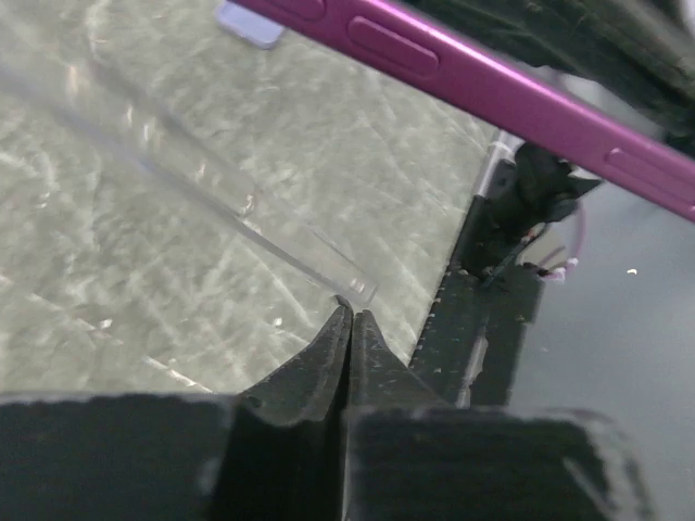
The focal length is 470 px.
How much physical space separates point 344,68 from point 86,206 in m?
0.366

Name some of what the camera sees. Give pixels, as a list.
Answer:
- thin clear strip (187, 174)

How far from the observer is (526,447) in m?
0.032

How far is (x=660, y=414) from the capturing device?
55.4 centimetres

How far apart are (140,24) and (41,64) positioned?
0.119 metres

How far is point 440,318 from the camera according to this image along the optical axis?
1.660 feet

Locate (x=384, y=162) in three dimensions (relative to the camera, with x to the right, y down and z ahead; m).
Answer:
(0.047, -0.121, 0.578)

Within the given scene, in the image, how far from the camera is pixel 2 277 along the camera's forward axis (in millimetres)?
385

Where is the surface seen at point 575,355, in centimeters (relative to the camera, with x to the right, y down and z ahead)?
(27.4, 11.4, 54.6)

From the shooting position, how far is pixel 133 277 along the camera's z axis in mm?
419

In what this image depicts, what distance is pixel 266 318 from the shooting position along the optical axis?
44.3cm

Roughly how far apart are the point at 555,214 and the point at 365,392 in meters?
0.478

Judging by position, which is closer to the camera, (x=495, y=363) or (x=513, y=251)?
(x=495, y=363)

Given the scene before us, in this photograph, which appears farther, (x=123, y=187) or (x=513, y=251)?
(x=513, y=251)

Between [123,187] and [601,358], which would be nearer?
[123,187]

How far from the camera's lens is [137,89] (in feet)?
1.645

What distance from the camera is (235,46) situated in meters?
0.574

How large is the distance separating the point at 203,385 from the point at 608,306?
0.512m
